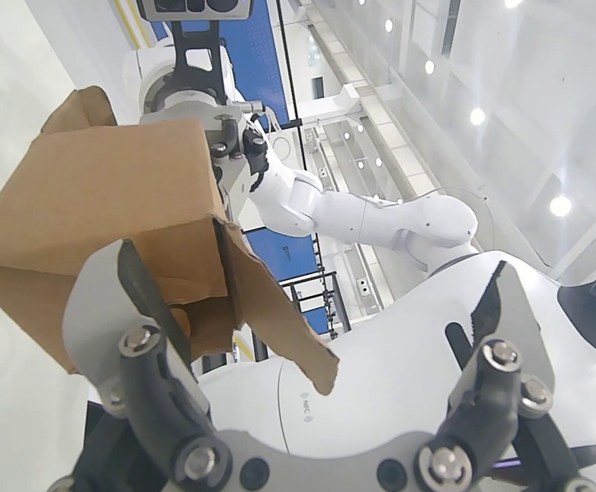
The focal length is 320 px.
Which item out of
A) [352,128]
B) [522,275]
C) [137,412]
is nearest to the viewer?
[137,412]

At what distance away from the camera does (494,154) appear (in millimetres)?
4212

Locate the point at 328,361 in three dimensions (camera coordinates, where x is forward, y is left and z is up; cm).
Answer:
(11.3, -1.1, -4.1)

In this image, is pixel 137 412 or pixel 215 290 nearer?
pixel 137 412

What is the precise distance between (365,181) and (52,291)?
20.733 feet

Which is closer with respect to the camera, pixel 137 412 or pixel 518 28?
pixel 137 412

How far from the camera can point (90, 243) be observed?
0.114m

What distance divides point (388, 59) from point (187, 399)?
22.129 feet

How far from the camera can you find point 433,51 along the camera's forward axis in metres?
4.603

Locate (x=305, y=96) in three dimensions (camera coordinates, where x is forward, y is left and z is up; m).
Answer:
(6.269, -0.136, 2.910)

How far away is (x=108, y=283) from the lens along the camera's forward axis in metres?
0.090

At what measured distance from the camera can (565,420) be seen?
1.015 feet

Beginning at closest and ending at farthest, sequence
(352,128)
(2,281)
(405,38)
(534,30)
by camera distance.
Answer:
(2,281) < (534,30) < (405,38) < (352,128)

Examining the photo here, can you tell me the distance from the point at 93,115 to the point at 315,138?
645.7cm

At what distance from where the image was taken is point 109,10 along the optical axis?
7.173 ft

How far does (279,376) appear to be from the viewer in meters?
0.494

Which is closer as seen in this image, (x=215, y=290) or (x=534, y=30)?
(x=215, y=290)

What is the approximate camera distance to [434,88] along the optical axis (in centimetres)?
486.9

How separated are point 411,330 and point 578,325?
212 mm

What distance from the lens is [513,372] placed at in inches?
2.77

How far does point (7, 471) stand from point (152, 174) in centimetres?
30.3

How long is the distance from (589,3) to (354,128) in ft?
13.599

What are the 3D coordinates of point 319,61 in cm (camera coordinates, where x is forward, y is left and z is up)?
(619.1, -42.0, 358.1)
